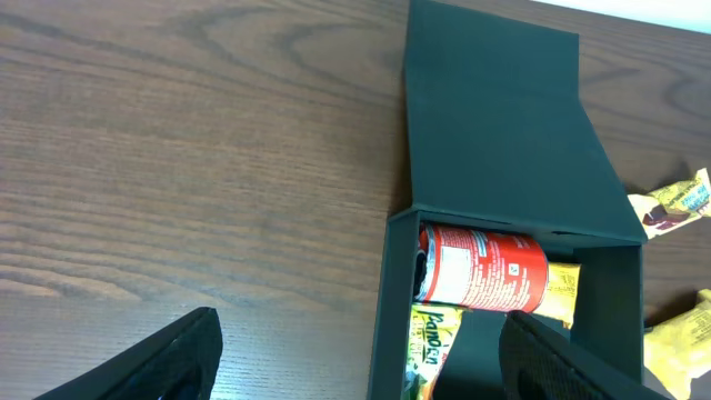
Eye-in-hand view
**Numbering them 1 and 2 from the right in this photo, which gets number 1, the yellow packet located at 674,205 or the can located at 482,268?**
The yellow packet.

**If this shot were displayed mirrored, like a selfie preview, is the yellow packet located at 674,205 on the left or right of the can located at 482,268?**
Left.

